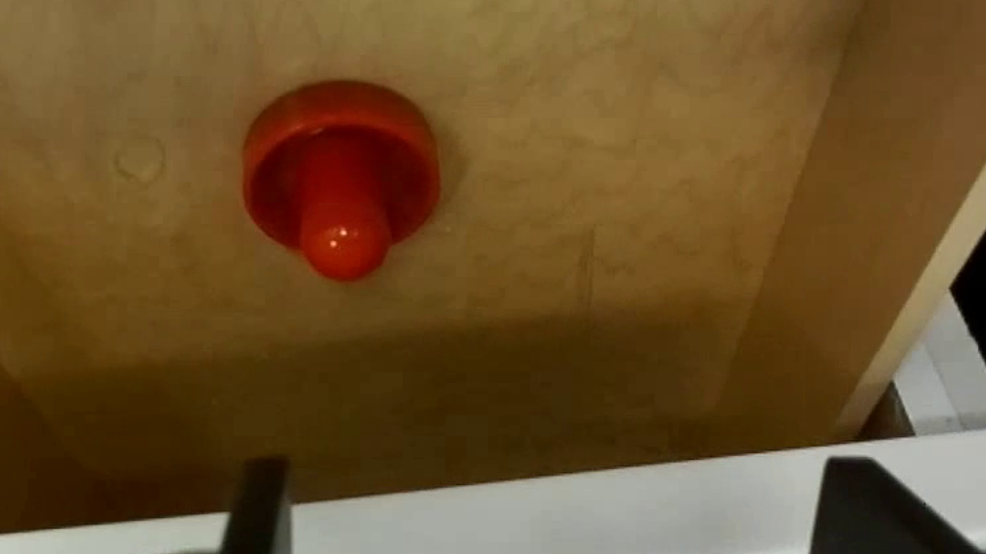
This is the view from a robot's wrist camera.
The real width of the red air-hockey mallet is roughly 7.5 centimeters.
